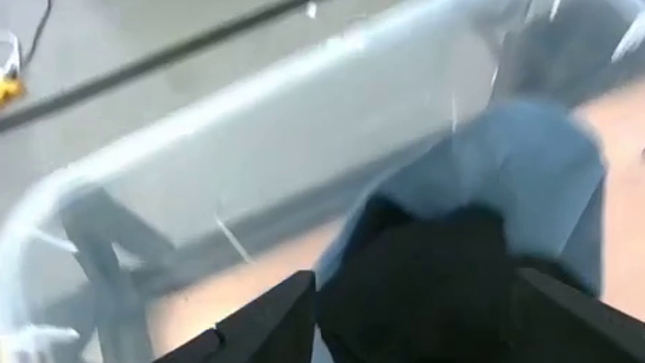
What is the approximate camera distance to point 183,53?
1.58m

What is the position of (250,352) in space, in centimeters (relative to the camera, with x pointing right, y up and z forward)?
(-1.0, -2.5, 6.6)

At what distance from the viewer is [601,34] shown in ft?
0.58

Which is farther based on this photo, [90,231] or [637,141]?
[637,141]

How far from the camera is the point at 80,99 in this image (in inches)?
61.83

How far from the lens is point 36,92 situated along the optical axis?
5.319 feet

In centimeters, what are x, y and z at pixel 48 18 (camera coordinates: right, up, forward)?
(-98.9, 58.8, 177.4)

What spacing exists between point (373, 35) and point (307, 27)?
142.5 centimetres

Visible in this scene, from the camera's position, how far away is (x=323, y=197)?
286mm

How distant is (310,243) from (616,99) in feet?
0.77

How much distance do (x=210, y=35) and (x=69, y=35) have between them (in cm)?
53.1

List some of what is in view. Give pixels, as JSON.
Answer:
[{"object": "black cloth", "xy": [429, 285]}, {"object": "blue cloth", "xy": [520, 166]}]

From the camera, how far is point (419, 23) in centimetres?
17.5

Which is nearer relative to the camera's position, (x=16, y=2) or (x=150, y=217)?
(x=150, y=217)

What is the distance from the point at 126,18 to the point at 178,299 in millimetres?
1657

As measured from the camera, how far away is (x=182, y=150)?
17.7cm

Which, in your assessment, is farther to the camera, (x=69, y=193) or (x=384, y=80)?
(x=384, y=80)

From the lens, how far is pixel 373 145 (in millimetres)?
244
